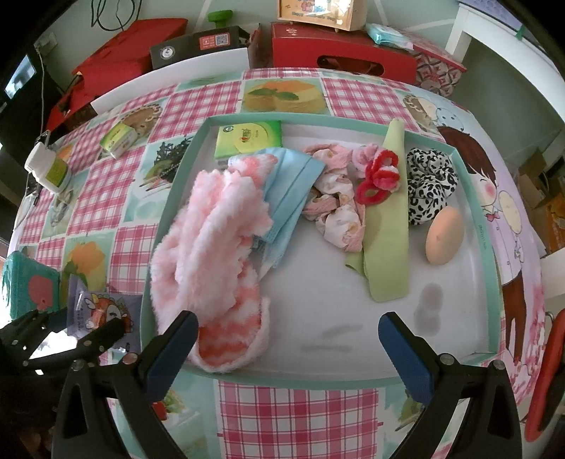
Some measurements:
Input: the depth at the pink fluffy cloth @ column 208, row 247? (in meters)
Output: 0.114 meters
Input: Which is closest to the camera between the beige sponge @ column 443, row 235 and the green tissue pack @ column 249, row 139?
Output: The beige sponge
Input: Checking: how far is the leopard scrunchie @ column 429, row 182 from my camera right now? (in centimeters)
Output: 14.6 centimeters
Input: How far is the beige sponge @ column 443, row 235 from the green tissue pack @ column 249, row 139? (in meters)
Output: 0.180 meters
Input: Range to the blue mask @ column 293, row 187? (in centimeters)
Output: 14.7 centimeters
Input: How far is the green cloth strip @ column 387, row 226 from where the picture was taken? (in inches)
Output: 6.0 inches
